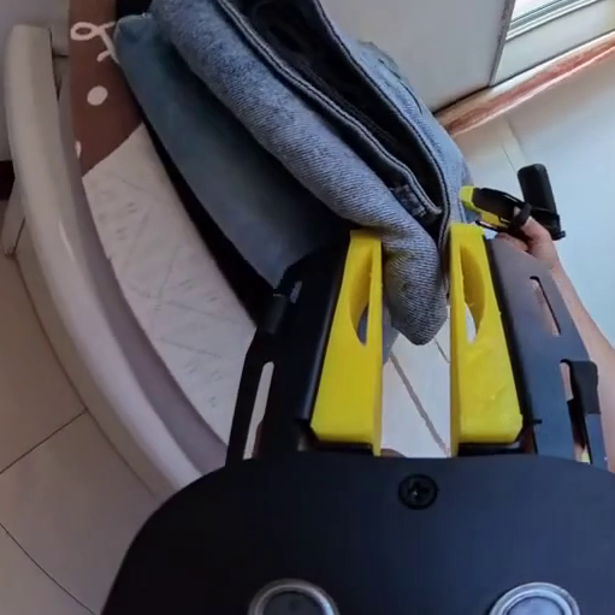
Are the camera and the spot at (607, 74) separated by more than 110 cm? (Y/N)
Y

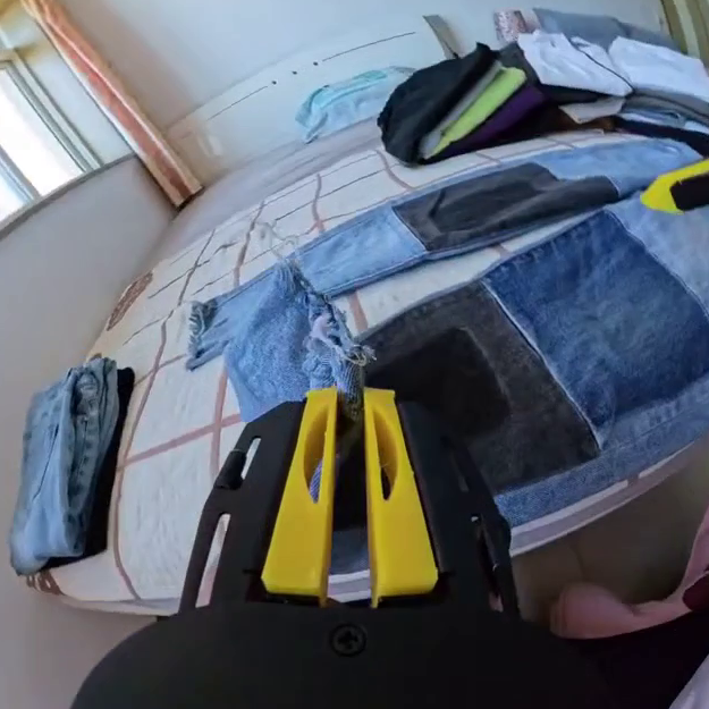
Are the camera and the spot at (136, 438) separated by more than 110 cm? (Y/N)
N

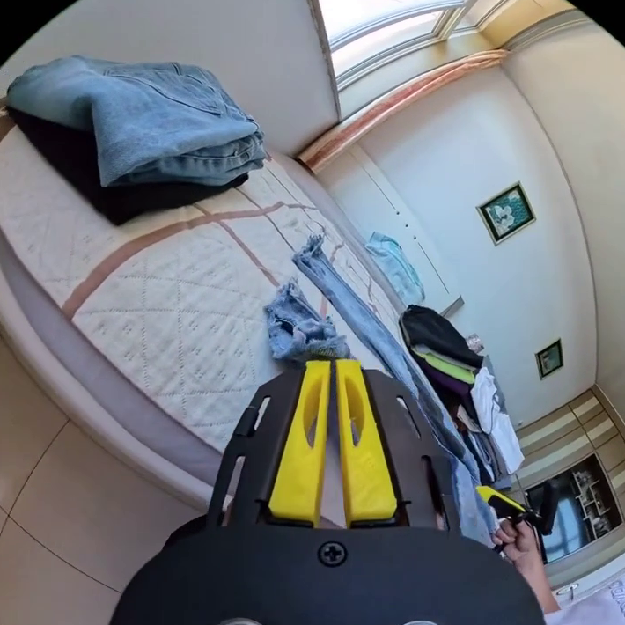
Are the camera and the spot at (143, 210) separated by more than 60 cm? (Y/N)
N

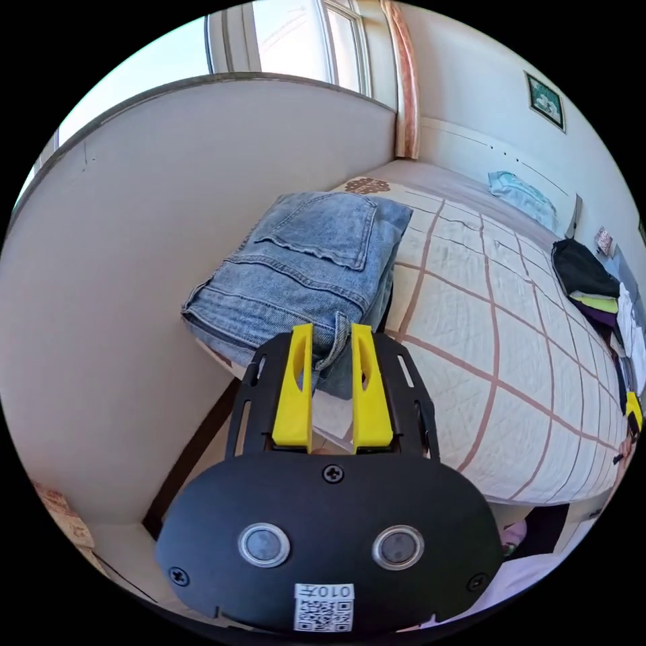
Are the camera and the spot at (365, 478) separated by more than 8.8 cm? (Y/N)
N

